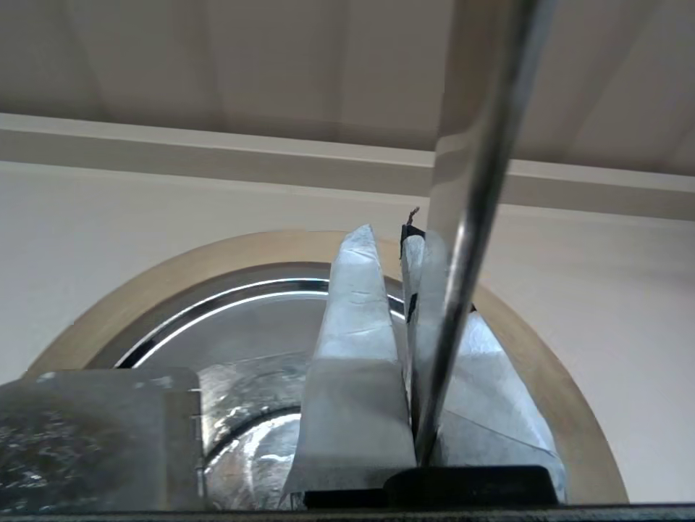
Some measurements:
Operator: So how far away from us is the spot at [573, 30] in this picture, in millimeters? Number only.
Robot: 252
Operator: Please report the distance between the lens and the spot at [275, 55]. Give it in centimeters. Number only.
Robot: 27.3
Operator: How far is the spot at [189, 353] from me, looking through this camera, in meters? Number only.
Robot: 0.242
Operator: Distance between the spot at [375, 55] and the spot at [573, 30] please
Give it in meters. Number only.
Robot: 0.109
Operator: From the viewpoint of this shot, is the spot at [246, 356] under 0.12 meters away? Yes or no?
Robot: no
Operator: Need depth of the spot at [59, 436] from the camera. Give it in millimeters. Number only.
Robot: 199
